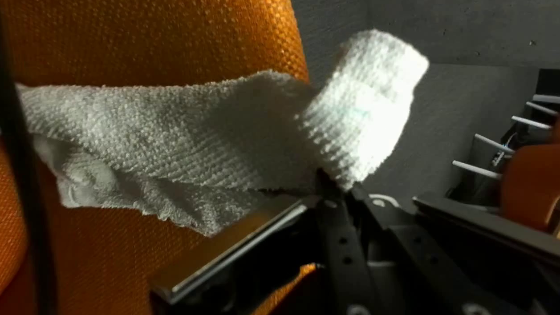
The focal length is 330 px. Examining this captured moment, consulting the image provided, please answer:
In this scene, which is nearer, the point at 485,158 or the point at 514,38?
the point at 514,38

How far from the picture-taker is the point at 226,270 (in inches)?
3.72

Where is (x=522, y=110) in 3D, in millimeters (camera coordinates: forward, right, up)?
(3505, 2613, 507)

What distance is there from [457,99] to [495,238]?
8.670 feet

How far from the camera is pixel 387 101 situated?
144 mm

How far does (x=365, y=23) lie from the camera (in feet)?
5.10

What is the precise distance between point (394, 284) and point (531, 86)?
14.569ft

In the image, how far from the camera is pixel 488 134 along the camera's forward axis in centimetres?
299.2

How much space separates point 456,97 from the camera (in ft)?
7.82

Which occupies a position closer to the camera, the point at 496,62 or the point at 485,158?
the point at 496,62

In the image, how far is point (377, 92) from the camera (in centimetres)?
14.3

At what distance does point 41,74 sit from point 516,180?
3.06 metres

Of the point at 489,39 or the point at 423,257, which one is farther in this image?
the point at 489,39

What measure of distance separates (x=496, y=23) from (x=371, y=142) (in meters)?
1.32

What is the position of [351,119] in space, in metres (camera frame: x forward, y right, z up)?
(0.140, 0.031, 0.017)

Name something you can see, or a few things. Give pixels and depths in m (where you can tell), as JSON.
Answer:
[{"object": "orange fabric", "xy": [152, 37], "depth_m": 0.212}, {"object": "cloth", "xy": [197, 130]}]

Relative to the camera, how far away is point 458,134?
2.56 meters

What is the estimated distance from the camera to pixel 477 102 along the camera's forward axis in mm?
2655
